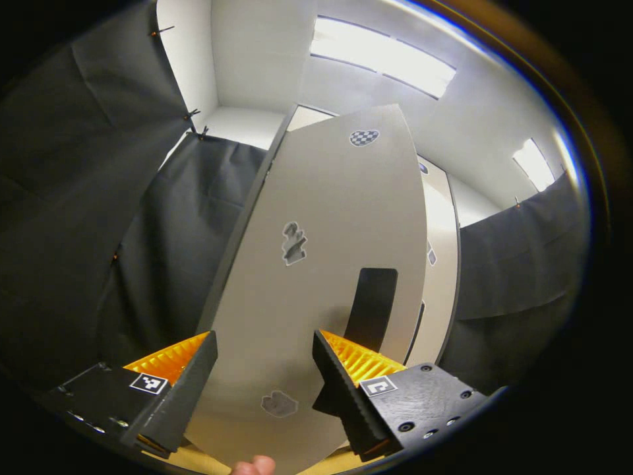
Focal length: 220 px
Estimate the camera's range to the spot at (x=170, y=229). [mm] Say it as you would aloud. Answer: six hundred forty-three millimetres
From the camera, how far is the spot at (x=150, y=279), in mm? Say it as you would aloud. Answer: five hundred forty-seven millimetres
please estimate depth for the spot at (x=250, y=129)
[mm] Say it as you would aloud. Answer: one thousand six hundred sixty-two millimetres
